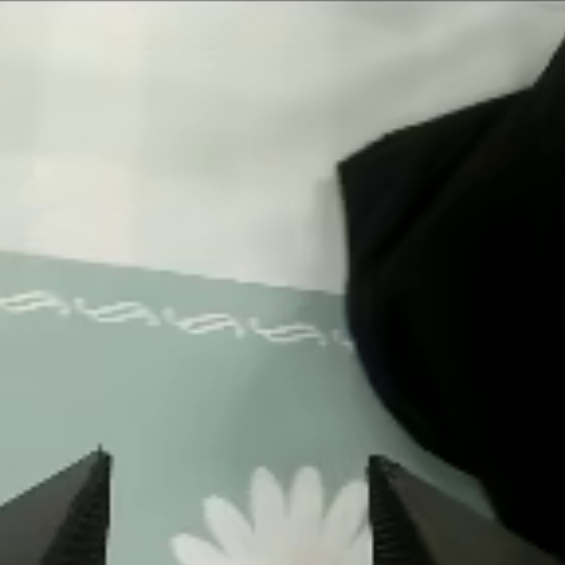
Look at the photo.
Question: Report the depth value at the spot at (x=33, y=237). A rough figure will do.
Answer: 36 cm

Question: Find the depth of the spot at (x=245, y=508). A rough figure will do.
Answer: 37 cm

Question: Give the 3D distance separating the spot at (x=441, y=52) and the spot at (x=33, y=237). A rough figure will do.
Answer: 19 cm

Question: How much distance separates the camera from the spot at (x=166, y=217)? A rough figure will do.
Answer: 38 cm

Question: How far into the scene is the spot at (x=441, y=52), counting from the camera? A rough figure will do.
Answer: 42 cm

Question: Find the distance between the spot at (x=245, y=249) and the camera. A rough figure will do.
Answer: 38 cm

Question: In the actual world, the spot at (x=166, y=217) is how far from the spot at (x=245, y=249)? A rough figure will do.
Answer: 3 cm

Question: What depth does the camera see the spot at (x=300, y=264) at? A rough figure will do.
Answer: 39 cm

